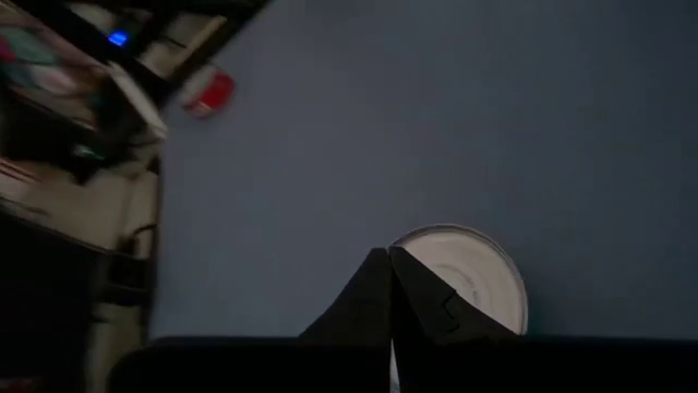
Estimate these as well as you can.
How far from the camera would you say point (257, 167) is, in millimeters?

392

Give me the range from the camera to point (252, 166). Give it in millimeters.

397

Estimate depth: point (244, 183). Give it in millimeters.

391

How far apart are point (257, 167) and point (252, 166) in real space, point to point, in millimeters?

10

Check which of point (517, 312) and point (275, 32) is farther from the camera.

point (275, 32)

